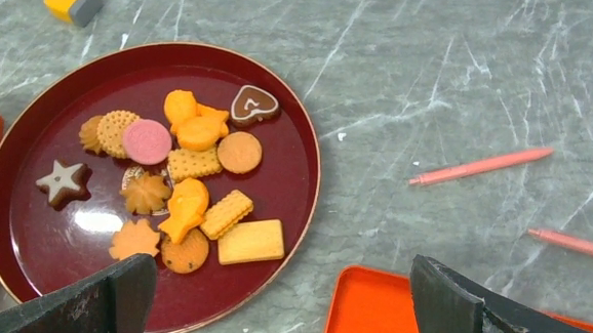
If a spotlight sweeping sideways lit the yellow block at (250, 243) first and then the pink round, which way was it moving, left or right? Left.
With the camera turning leftward, would whatever is at the centre of the current view leave the shot later or earlier than the pink round? Earlier.
If you cut the photo in half but wanted to keep the part of the dark red plate at (47, 245), which half would you throw away, left or right? Right.
Would moving the gripper left in the camera's view bring it closer to the ridged round biscuit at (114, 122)? Yes.
If the image is covered over from the bottom upward, is the ridged round biscuit hidden before the yellow block at (250, 243)? No.
Pulling the ridged round biscuit toward the side edge of the photo it's closest to: right or left? Left.
